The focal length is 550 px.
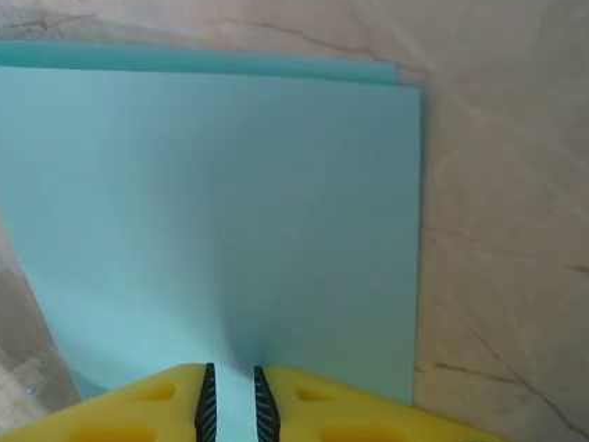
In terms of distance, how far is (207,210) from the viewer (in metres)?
0.08

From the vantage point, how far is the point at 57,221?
0.11 meters

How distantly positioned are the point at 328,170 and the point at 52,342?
0.12 meters

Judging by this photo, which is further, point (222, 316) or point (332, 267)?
point (222, 316)

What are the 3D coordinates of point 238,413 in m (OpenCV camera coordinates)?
(-0.011, 0.037, 0.107)

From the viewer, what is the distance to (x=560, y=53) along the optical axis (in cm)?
4.6

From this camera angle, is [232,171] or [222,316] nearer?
[232,171]

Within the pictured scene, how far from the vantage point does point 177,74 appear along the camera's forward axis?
66 millimetres

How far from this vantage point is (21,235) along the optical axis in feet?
0.40

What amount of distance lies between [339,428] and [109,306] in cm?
6.3

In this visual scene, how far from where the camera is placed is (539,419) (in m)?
0.07

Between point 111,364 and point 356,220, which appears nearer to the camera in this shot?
point 356,220

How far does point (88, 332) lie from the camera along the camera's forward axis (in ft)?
0.42

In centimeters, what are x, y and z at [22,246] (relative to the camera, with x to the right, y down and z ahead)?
(-6.5, 0.6, 12.4)

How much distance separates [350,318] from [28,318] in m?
0.12

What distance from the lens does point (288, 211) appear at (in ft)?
0.23

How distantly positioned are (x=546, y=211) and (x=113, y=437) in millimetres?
56

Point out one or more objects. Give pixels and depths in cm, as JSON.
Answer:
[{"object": "sheet", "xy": [209, 211], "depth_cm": 7.8}]
